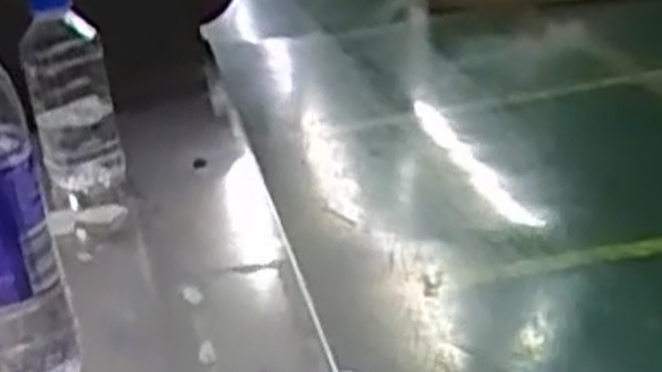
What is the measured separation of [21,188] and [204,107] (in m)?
0.529

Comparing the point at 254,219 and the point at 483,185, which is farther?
the point at 483,185

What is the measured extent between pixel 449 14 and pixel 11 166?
0.823m

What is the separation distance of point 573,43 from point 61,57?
0.649 meters

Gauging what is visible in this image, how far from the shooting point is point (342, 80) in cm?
127.5

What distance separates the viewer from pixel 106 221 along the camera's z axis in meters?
0.837

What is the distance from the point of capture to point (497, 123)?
1081 millimetres

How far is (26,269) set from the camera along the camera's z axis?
56.4 cm

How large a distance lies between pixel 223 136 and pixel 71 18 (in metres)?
0.153

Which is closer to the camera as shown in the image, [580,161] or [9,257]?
[9,257]

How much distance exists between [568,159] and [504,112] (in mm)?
72

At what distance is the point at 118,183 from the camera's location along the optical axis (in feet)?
2.980

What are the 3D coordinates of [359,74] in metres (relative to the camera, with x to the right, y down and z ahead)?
(0.030, -0.118, 1.222)

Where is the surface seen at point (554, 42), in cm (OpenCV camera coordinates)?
(24.8, -16.0, 129.6)

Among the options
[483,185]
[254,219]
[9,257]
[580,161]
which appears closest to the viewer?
[9,257]

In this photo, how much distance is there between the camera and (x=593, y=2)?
1328 millimetres

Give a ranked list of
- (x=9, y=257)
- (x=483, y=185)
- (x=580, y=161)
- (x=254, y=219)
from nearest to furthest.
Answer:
(x=9, y=257) < (x=254, y=219) < (x=580, y=161) < (x=483, y=185)

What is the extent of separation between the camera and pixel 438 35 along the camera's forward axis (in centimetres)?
134.5

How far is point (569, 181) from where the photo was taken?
42.01 inches

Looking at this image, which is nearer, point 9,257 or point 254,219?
point 9,257

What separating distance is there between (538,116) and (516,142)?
0.154ft

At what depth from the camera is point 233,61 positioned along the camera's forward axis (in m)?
1.310

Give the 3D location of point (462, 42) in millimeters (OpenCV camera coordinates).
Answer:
(149, -163, 1315)
